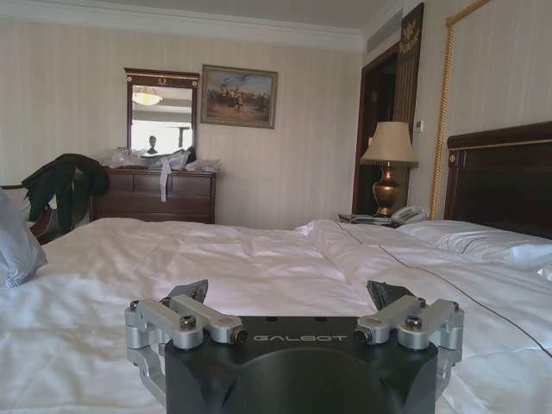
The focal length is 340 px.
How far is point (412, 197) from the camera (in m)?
2.69
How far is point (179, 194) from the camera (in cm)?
324.1
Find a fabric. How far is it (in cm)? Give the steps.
Pixel: (53, 180)
Endpoints: (31, 221), (91, 158)
Span in pixels = sqrt((91 - 31)^2 + (221 - 158)^2) = 87 px
Physical span: about 71.0 cm
Distance from the camera = focal length * physical span / span in pixels = 340 * 71.0 / 87 = 277.5 cm
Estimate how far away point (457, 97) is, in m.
2.18
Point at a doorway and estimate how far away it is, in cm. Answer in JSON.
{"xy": [378, 82], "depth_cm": 371.3}
